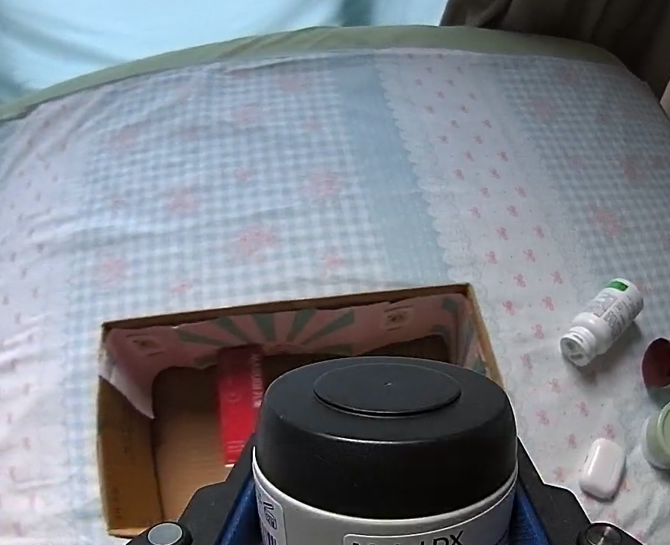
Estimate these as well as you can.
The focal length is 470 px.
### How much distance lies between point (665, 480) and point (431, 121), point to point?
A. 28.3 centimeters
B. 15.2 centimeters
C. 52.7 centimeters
C

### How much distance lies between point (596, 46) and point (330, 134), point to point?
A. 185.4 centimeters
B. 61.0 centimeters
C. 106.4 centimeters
B

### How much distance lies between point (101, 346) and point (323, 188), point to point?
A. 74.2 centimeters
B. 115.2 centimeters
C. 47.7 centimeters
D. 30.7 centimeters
D

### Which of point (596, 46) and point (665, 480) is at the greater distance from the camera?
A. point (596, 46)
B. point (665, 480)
A

